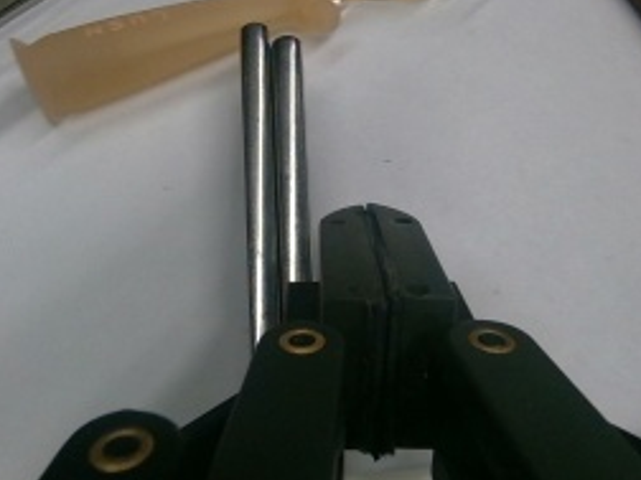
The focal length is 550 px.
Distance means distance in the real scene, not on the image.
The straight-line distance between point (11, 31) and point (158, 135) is six centimetres.
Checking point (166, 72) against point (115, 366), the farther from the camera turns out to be point (166, 72).
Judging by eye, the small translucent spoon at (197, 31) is fourteen centimetres from the camera.
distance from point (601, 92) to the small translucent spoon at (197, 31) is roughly eleven centimetres
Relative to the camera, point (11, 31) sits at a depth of fifteen centimetres.
